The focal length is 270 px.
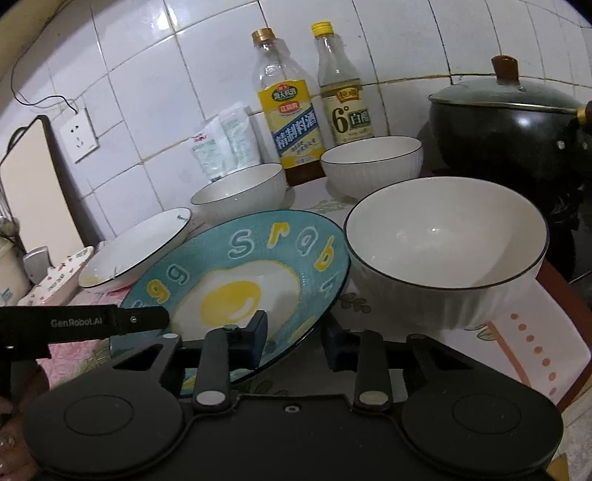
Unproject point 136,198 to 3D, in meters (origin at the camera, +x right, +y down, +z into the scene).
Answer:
(-0.320, -0.120, 0.495)

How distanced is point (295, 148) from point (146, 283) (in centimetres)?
28.5

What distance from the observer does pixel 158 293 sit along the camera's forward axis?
0.235 meters

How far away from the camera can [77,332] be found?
10.9cm

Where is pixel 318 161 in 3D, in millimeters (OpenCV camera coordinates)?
(41, -147, 407)

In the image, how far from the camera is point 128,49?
1.079ft

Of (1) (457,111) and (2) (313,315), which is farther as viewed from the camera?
(1) (457,111)

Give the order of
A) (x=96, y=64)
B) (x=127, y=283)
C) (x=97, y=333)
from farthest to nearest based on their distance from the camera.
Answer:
(x=96, y=64), (x=127, y=283), (x=97, y=333)

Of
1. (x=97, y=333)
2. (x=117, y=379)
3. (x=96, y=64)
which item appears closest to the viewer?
(x=117, y=379)

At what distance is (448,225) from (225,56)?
0.429 m

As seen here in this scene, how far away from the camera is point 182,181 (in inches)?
19.02

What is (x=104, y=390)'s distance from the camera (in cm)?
5.0

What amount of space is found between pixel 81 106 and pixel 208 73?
28.8cm

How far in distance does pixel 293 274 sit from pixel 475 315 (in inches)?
5.14

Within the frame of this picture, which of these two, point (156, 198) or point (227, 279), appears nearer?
point (227, 279)

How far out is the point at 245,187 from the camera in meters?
0.370

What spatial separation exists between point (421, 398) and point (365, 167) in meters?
0.229

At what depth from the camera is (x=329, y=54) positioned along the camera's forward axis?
0.333m

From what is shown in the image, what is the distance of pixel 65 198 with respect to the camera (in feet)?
1.558

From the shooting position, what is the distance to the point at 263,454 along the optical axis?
0.136 ft

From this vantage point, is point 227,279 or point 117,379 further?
point 227,279

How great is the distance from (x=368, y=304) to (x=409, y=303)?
7.1cm

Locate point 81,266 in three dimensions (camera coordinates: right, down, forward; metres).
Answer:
(-0.347, 0.017, 0.358)
